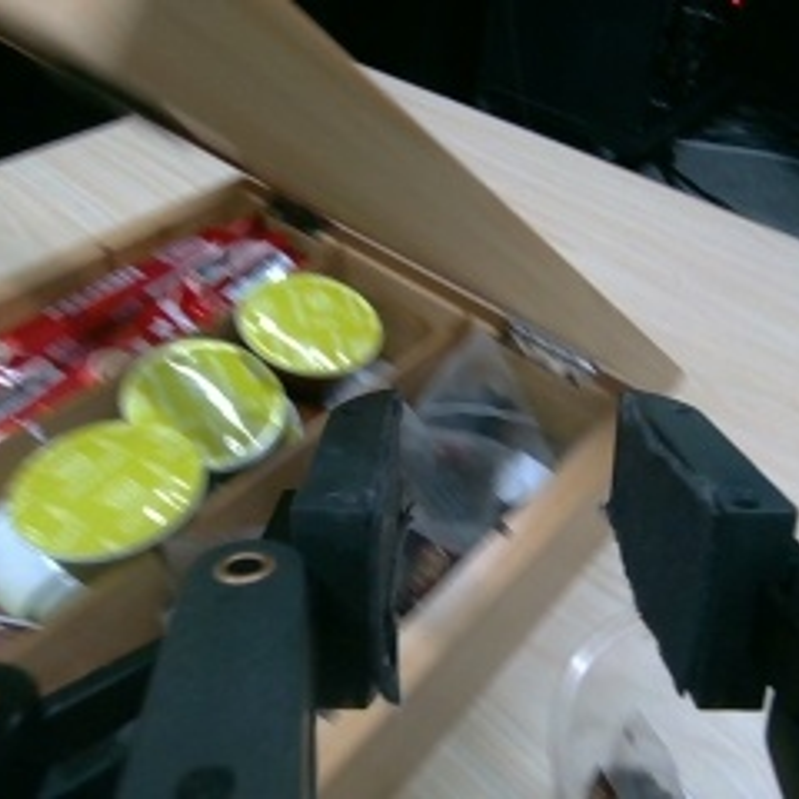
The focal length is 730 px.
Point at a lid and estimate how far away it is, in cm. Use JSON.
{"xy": [104, 491], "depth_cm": 20.4}
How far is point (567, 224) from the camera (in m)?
0.47
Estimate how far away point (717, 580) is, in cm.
7.2
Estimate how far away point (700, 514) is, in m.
0.07
